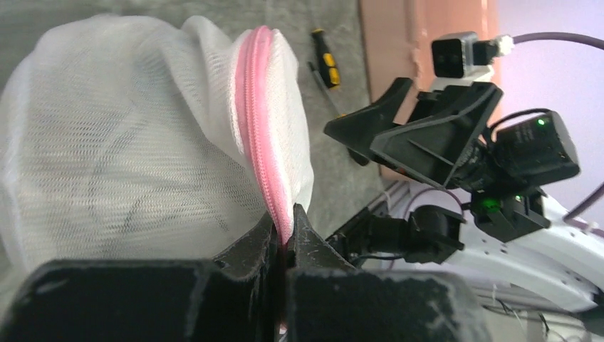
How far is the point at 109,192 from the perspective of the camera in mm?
135

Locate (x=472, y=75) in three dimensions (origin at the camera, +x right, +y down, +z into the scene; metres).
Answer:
(0.174, -0.099, 0.309)

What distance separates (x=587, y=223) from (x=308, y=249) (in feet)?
1.531

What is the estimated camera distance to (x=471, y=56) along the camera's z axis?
0.304m

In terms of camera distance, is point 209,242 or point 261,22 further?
point 261,22

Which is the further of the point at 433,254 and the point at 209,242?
the point at 433,254

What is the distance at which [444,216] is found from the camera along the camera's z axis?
0.482 metres

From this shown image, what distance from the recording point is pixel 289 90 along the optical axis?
13.0cm

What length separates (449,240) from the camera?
1.495ft

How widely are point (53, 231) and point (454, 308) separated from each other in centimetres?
15.6

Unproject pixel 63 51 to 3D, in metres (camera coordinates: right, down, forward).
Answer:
(-0.116, -0.059, 0.149)

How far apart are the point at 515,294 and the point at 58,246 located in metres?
0.817

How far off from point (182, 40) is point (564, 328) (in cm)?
81.6

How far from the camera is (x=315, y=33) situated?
1.405 feet

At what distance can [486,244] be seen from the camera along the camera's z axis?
0.454 metres

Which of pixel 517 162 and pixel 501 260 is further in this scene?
pixel 501 260

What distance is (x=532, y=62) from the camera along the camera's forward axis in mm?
600

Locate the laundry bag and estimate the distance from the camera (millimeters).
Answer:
(129, 142), 140 millimeters
